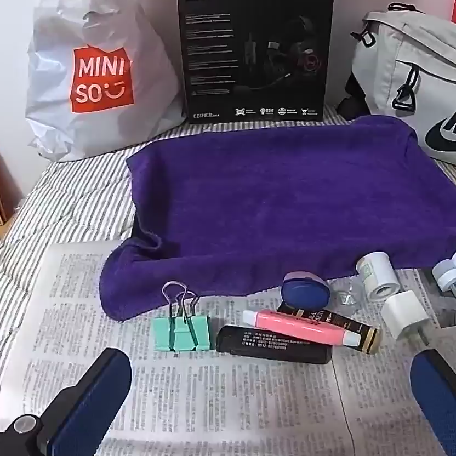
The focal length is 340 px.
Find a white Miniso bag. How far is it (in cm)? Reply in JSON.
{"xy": [104, 84], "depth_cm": 33.7}
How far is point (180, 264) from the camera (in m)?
0.25
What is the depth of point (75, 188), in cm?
38.0
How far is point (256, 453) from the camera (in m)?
0.18
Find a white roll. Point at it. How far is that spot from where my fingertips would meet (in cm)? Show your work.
Where the fingertips would meet: pixel (270, 343), depth ≈ 13.1 cm
White roll: pixel (375, 269), depth ≈ 26.0 cm
Forward = object depth - fingertip depth = 26.0 - 13.1 = 12.9 cm
Right of the fingertips ≈ 8.3 cm
Down from the fingertips ≈ -2.4 cm
Total distance = √(forward² + right² + down²) = √(12.9² + 8.3² + (-2.4)²) = 15.5 cm
